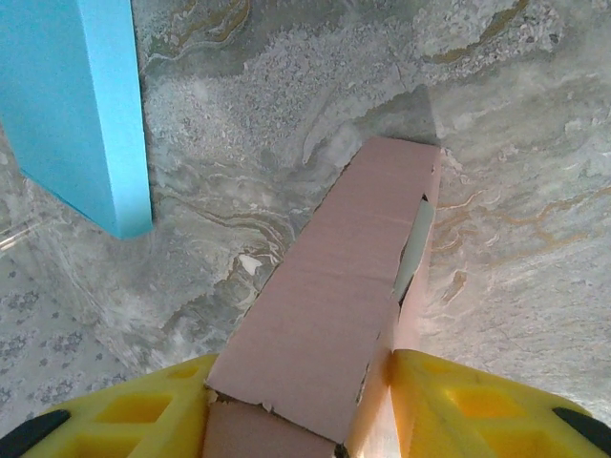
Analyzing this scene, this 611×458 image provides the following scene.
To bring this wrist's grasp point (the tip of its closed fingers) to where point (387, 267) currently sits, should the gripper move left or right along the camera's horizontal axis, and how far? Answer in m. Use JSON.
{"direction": "right", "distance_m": 0.019}

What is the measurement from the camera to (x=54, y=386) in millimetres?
646

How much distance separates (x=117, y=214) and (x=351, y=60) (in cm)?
21.5

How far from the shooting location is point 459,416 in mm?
61

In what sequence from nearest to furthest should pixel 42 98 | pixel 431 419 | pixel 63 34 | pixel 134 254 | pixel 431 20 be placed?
pixel 431 419 < pixel 431 20 < pixel 63 34 < pixel 42 98 < pixel 134 254

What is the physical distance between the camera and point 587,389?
186mm

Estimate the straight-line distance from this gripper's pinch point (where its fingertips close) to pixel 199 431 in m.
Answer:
0.03

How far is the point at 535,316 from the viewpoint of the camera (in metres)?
0.18

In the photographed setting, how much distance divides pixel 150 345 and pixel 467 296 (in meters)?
0.47

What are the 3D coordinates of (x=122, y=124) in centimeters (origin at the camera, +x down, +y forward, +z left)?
(-6.8, 24.1, 12.0)

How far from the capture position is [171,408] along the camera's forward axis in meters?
0.07

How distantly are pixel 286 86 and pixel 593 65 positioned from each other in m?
0.12

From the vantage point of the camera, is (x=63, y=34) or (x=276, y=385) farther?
(x=63, y=34)

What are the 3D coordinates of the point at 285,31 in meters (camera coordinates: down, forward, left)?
(-0.089, 0.166, 0.009)

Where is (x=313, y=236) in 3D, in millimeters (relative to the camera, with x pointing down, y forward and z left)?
(2, 104, -2)

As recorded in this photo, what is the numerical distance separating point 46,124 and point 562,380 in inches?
14.24

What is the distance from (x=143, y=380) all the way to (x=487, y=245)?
0.502 ft

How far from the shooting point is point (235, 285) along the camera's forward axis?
12.23 inches

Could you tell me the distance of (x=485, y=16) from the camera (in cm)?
12.6

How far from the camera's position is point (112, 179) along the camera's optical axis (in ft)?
0.85

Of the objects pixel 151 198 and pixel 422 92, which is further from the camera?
pixel 151 198

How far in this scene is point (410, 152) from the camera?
0.494 ft

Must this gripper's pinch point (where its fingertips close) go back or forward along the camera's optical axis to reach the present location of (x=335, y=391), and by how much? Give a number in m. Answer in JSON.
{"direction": "back", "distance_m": 0.024}

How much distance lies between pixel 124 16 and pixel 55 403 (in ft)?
2.25

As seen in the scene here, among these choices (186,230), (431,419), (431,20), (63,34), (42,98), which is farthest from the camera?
(186,230)

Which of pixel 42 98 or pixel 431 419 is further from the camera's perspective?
pixel 42 98

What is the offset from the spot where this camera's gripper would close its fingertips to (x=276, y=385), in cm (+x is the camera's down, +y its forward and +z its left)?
(-0.6, -2.3, 0.7)
